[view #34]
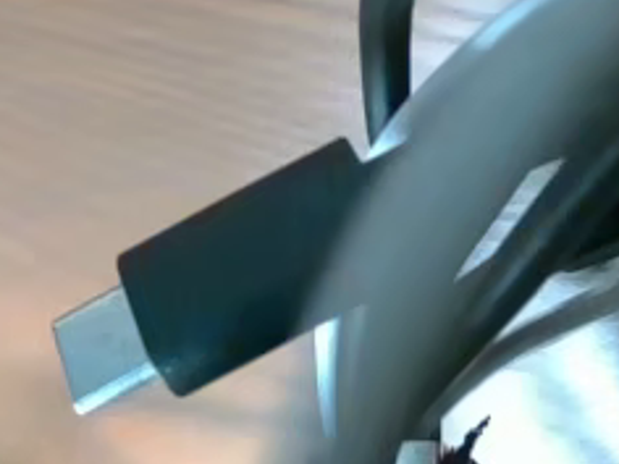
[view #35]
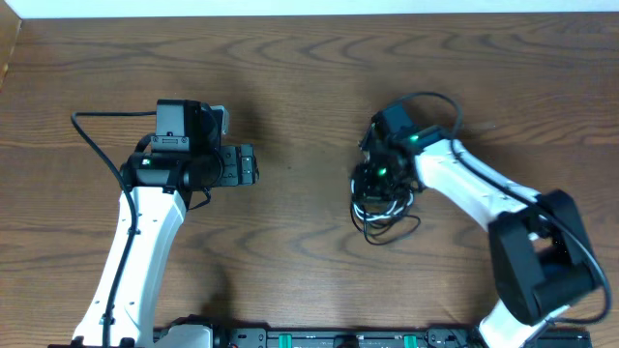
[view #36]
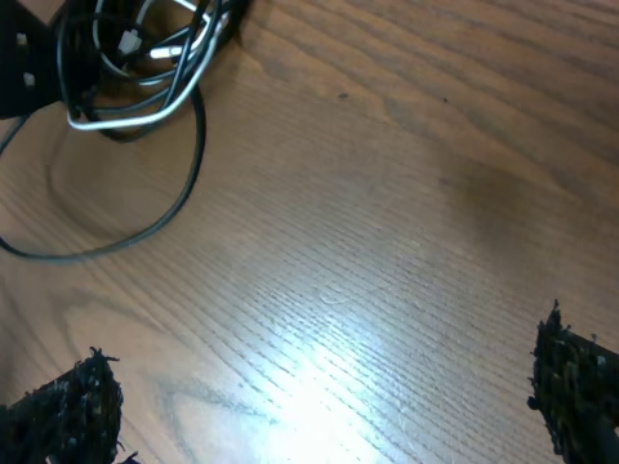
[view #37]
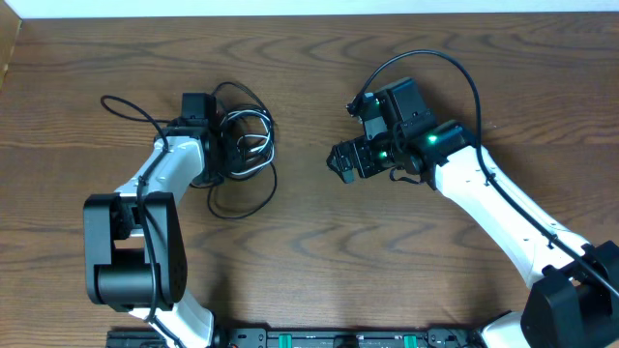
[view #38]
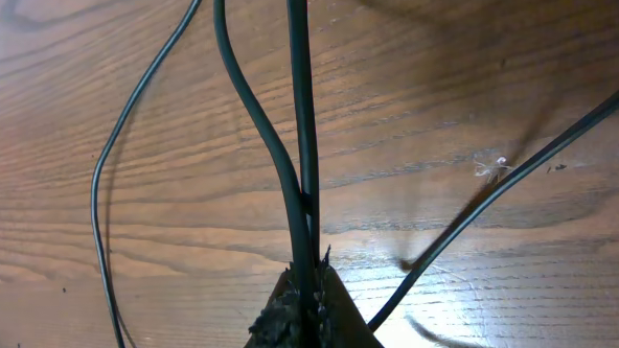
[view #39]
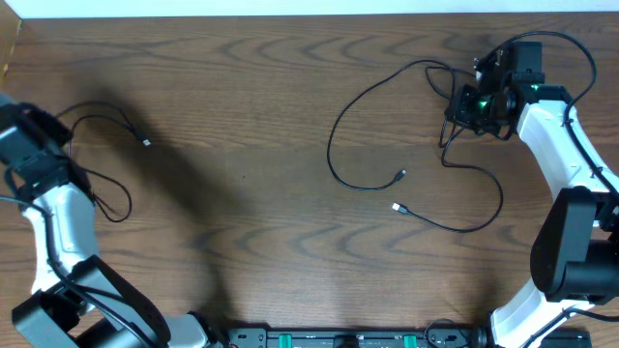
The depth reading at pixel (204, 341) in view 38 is 25 centimetres.
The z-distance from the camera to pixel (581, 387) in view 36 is 7 centimetres.
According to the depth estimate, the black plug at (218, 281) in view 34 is 9 centimetres from the camera.
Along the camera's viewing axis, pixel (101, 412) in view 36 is 9 centimetres out.
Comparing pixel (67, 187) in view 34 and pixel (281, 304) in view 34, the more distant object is pixel (67, 187) in view 34.
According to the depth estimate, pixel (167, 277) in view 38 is 25 centimetres from the camera.
